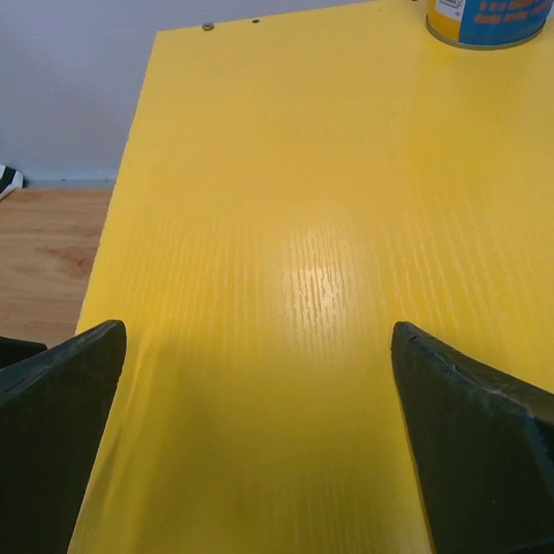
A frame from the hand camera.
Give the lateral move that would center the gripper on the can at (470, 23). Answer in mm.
right 108 mm
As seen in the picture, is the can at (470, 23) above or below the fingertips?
above
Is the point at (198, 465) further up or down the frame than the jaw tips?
down
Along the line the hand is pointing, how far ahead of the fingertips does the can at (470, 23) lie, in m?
approx. 0.170 m
